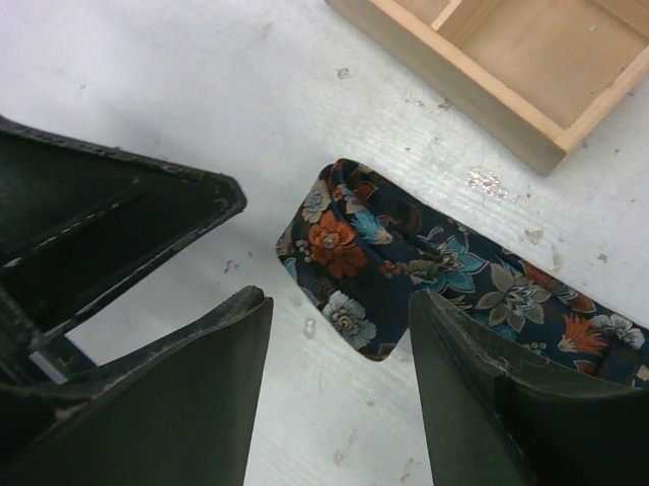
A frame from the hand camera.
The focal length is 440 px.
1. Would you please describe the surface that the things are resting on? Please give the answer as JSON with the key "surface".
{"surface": "a whitish, worn flat surface with scuffs and marks"}
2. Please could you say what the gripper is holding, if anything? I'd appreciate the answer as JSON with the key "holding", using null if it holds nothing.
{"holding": null}
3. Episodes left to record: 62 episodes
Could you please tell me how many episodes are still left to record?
62 episodes
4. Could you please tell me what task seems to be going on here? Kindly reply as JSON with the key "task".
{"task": "handling a strip of floral fabric that looks like a tie, possibly to roll or fold it and put it in the wooden box"}
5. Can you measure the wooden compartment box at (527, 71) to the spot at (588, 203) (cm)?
7.3 centimetres
